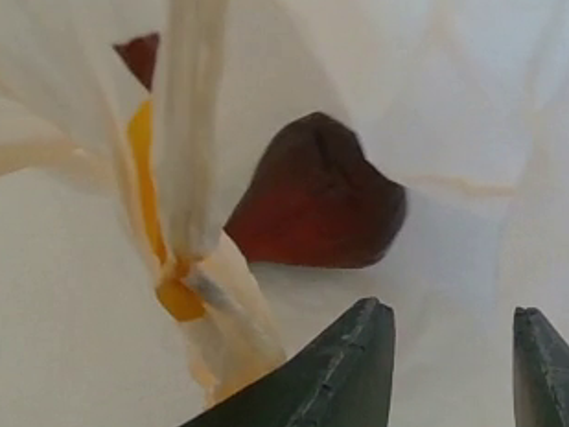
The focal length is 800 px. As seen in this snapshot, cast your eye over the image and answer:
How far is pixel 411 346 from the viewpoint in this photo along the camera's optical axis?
0.26 meters

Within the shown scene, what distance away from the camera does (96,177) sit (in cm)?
26.6

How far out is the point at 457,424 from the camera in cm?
25.3

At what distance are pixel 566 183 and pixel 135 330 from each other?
15.0cm

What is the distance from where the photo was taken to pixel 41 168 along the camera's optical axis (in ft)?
0.85

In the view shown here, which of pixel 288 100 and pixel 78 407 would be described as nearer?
pixel 78 407

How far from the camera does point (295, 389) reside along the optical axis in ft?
0.33

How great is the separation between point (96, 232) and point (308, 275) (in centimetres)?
6.5

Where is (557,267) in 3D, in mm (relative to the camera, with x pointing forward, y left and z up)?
(264, -94, -19)

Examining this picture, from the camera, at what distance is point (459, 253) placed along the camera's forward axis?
0.27 meters

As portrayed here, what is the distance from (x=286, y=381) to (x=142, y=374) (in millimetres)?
144

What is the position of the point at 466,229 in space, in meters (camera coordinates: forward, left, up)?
(0.273, -0.064, -0.005)

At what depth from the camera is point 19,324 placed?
0.23 meters

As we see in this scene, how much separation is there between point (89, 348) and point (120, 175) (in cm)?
5.7

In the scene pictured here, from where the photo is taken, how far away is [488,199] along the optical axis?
27.5cm

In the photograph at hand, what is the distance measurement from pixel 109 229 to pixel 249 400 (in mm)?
168

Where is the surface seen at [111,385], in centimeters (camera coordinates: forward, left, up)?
(23.5, 4.6, -4.8)

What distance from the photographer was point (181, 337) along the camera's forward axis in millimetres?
251

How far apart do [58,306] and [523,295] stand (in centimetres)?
14.4
